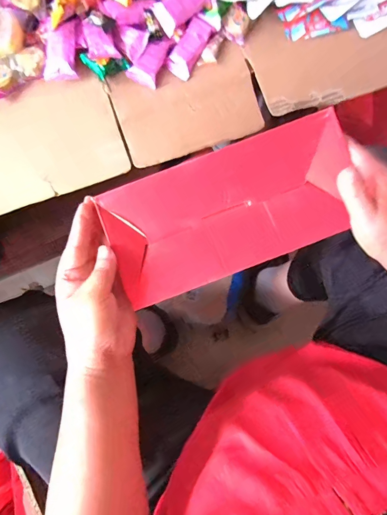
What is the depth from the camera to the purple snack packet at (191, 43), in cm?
50.7
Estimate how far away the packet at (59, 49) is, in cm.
47.8
